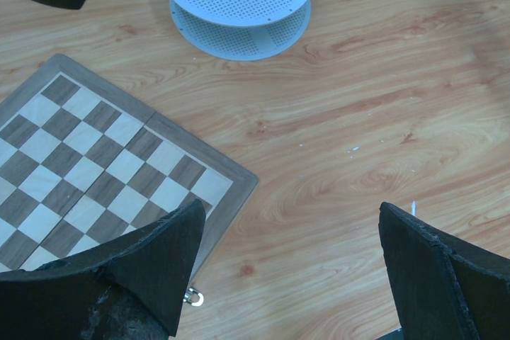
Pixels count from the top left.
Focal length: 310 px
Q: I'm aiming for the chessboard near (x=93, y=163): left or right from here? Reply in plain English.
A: With respect to the fingers, the chessboard near (x=93, y=163) is located on the left.
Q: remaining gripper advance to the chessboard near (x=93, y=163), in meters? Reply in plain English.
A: Along where the gripper points, the separation between its tips and the chessboard near (x=93, y=163) is 0.13 meters.
